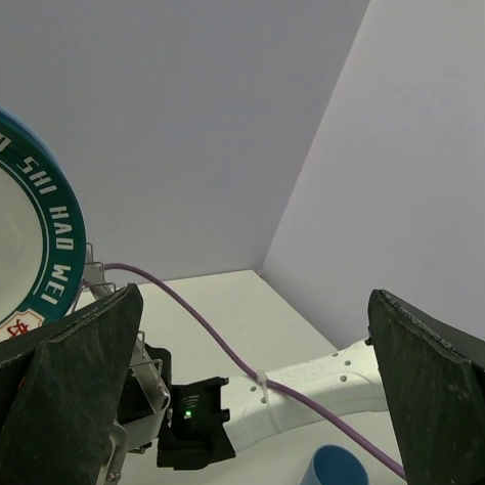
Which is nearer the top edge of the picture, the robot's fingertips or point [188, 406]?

the robot's fingertips

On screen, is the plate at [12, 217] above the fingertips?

yep

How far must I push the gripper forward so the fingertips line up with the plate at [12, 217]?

11.3 centimetres

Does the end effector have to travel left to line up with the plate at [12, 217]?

yep

